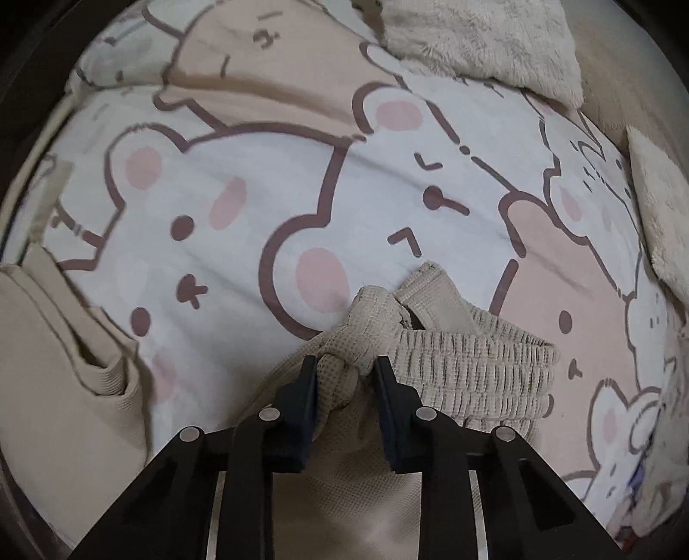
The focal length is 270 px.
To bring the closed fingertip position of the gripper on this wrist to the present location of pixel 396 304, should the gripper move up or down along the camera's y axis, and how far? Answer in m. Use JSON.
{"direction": "up", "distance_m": 0.031}

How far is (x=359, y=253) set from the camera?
0.625ft

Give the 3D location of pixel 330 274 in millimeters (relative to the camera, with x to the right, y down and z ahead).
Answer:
(-12, -15, 186)

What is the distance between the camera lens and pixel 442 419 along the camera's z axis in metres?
0.074

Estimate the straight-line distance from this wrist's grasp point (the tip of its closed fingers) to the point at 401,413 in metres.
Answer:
0.050

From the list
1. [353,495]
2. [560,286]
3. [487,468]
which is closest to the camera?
[487,468]

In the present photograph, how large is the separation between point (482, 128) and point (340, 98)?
0.527 ft

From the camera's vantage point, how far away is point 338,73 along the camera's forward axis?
205 mm

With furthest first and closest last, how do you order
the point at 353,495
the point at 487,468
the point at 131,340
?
the point at 131,340, the point at 353,495, the point at 487,468

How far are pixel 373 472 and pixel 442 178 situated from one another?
8.95 inches

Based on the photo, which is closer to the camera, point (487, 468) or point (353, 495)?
point (487, 468)

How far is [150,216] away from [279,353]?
169 mm

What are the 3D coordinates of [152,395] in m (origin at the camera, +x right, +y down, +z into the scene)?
(-0.150, 0.076, 0.154)

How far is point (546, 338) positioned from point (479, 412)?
0.120 metres

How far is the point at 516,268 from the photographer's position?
197mm

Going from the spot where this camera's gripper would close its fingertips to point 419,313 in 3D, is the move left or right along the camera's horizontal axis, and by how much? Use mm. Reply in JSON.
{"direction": "right", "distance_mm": 43}

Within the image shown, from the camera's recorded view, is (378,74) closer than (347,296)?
No

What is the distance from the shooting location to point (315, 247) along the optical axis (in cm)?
18.9

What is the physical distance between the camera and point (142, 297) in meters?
0.168

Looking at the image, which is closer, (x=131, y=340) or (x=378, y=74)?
(x=131, y=340)

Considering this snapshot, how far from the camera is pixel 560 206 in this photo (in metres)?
0.216

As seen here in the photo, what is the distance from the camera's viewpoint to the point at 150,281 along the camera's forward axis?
17.1 centimetres

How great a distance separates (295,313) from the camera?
7.05 inches

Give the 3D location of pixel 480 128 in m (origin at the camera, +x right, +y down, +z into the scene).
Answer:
(0.149, -0.188, 0.226)

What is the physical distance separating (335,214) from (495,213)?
143 millimetres

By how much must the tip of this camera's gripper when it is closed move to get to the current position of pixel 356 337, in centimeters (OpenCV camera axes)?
(0.3, -1.6, 0.2)

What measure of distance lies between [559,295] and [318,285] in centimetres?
22.4
